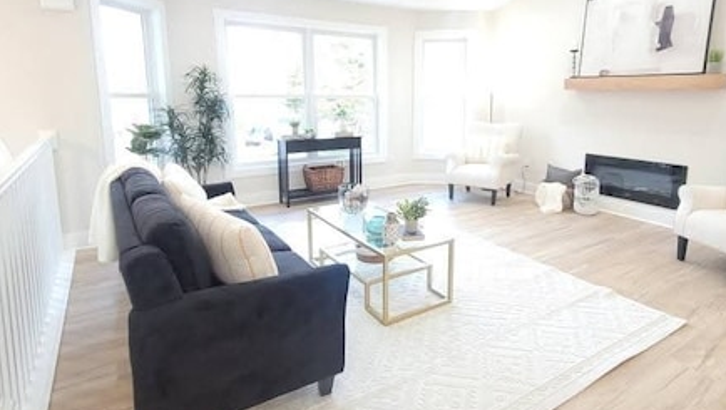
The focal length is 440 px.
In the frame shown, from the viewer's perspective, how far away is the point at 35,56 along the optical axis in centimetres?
366

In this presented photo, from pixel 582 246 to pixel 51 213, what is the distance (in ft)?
13.5

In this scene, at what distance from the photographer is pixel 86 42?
3.79m

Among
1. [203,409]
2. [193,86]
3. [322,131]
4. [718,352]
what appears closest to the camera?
[203,409]

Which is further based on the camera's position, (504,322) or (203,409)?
(504,322)

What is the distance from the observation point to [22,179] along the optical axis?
2.42m

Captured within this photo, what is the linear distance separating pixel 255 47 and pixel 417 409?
4578 mm

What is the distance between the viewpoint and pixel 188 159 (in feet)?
15.9

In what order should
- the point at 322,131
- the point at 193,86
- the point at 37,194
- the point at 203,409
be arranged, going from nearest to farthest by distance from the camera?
the point at 203,409 < the point at 37,194 < the point at 193,86 < the point at 322,131

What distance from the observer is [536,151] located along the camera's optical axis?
5521 mm

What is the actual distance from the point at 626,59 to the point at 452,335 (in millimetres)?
3518

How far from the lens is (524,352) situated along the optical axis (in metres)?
2.29

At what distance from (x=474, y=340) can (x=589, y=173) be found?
3342 mm

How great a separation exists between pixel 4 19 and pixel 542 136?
17.2 ft

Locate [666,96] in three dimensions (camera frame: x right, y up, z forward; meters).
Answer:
(3.01, 1.07, 3.94)

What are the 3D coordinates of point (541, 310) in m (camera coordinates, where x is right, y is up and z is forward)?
(1.12, -0.65, 2.68)

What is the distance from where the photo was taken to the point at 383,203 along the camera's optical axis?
5285 millimetres

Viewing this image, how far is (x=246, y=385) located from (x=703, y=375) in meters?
2.08

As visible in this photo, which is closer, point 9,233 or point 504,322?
point 9,233

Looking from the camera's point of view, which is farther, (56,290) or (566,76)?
(566,76)

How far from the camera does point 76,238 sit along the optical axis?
4.06 metres

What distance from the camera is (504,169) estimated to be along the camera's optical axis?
16.5 ft

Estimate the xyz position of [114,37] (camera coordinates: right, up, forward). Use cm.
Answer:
(-222, 155, 432)
